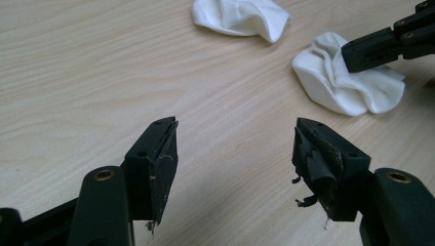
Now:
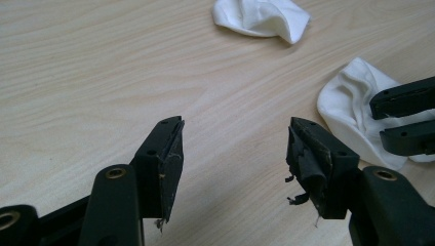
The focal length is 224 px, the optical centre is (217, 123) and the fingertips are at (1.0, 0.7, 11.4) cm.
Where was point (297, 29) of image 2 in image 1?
[276, 27]
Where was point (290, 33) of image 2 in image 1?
[270, 32]
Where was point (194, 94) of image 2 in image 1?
[173, 96]
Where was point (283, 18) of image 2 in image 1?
[262, 17]
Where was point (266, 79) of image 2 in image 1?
[246, 78]
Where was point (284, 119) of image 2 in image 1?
[266, 118]
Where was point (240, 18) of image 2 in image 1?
[219, 18]
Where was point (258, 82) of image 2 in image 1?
[238, 82]
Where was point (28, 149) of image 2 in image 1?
out of view
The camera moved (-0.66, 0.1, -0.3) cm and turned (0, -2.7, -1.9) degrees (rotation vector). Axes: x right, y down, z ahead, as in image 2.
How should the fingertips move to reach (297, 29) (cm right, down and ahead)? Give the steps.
Match in image 1: (276, 27)
Lens distortion: small
With the camera's turn undone = (276, 27) rotated by (0, 2.7, 1.9) degrees = (291, 28)
Parallax in x = 291 - 297 = -6 px, too small to triangulate
Depth by eye: about 21.7 cm
Right of the camera = (x - centre x) * depth / focal length = (297 - 217) * 21.7 / 224 = 7.8 cm
Down from the camera = (y - centre y) * depth / focal length = (29 - 123) * 21.7 / 224 = -9.1 cm
Offset = (right, down, depth) - fingertips = (7.8, -9.1, 21.7) - (1.0, 0.7, 11.4) = (6.8, -9.8, 10.3) cm
Between the fingers? no
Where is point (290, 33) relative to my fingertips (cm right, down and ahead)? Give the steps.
Match in image 1: (270, 32)
Lens distortion: small
With the camera's turn undone = (270, 32) rotated by (0, 2.7, 1.9) degrees = (284, 33)
Parallax in x = 284 - 290 = -6 px, too small to triangulate
Depth by eye: about 21.2 cm
Right of the camera = (x - centre x) * depth / focal length = (290 - 217) * 21.2 / 224 = 6.9 cm
Down from the camera = (y - centre y) * depth / focal length = (33 - 123) * 21.2 / 224 = -8.5 cm
Offset = (right, down, depth) - fingertips = (6.9, -8.5, 21.2) - (1.0, 0.7, 11.4) = (5.9, -9.2, 9.8) cm
Between the fingers? no
